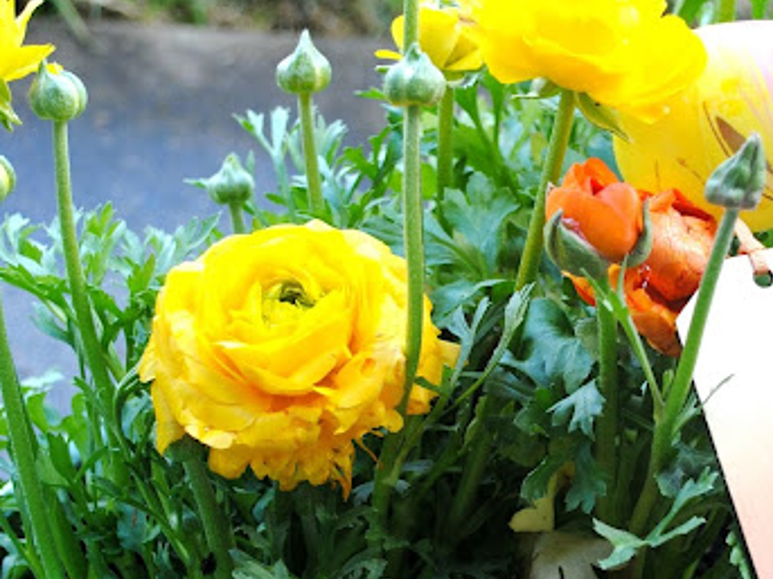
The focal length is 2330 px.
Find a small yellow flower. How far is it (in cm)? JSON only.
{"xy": [287, 352], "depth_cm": 48.1}
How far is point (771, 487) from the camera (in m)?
0.47
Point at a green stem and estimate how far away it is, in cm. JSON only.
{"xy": [681, 386], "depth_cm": 47.4}
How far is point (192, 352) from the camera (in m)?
0.48
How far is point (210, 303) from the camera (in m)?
0.49
